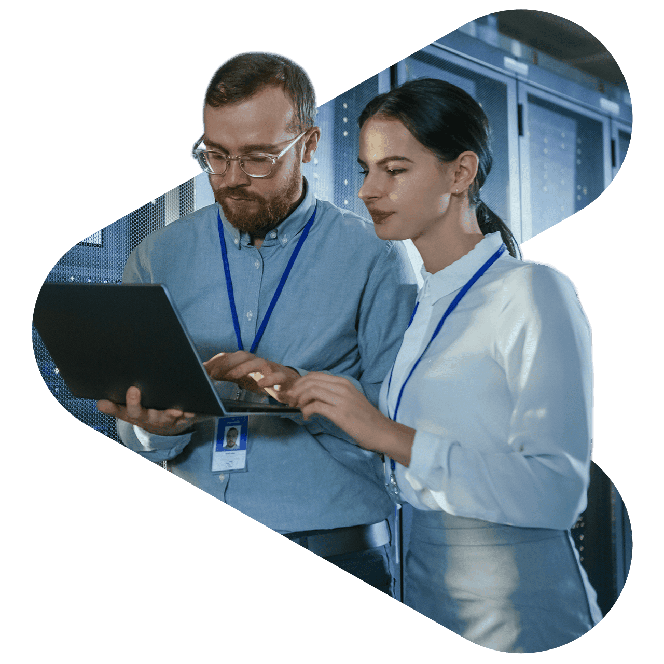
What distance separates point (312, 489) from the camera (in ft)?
8.77

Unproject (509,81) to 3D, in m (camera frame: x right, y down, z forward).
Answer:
(0.64, -0.90, 2.58)

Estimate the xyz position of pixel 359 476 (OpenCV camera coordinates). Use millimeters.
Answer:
(102, 533, 2631)

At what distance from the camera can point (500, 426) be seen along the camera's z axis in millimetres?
2230

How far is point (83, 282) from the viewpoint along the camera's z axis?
2.66 m

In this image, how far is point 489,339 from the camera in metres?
2.23

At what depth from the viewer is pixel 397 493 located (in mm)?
2514

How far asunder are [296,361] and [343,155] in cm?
78

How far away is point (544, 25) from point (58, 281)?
210 cm

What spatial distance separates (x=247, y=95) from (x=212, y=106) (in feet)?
0.51

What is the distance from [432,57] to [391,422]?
4.37 feet

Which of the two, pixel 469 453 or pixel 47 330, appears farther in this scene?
pixel 47 330

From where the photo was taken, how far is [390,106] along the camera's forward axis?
2.42 metres

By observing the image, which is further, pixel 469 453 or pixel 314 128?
pixel 314 128

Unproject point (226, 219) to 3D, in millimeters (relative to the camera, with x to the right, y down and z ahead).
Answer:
(-411, -439, 2777)

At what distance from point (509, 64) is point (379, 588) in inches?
77.6

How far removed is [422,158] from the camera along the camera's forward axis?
7.68 feet

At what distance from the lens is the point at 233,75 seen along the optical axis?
2.62m

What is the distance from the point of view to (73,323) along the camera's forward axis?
2.64 meters

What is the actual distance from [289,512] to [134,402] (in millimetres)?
711

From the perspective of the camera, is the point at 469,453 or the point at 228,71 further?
the point at 228,71
